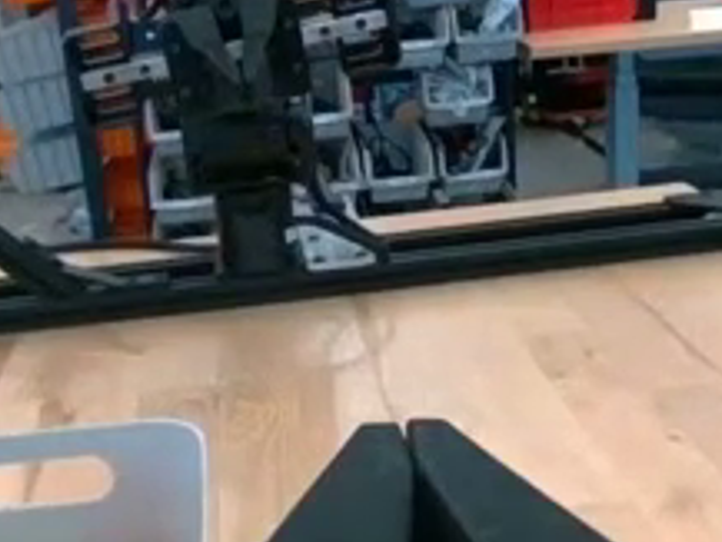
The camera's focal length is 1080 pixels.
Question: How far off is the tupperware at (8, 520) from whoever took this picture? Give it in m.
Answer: 0.41 metres.

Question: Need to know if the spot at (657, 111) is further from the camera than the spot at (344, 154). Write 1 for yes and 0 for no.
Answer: 1

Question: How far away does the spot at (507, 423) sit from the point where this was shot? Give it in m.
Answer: 0.57 metres.

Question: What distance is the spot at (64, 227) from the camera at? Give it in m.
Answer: 2.98 metres.

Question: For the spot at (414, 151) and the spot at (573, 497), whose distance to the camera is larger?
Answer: The spot at (414, 151).

